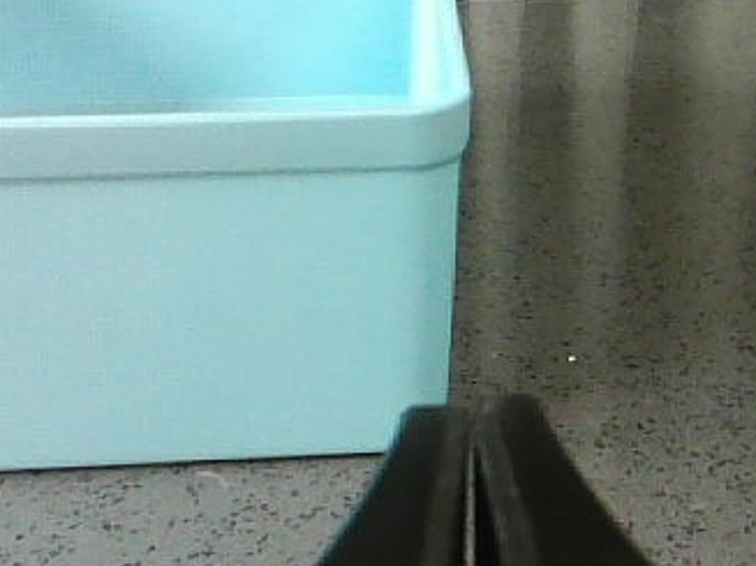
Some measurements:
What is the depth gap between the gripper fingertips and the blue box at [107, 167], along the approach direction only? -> 14.6 cm
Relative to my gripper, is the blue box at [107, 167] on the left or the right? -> left
